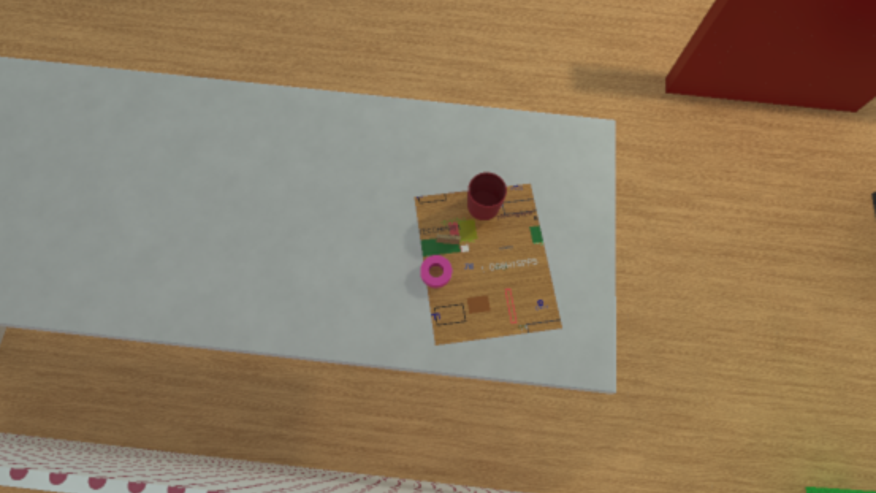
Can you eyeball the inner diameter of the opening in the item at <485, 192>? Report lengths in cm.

7.7

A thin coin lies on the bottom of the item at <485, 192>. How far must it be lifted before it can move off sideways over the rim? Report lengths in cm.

7.5

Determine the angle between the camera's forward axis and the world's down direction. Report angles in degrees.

21

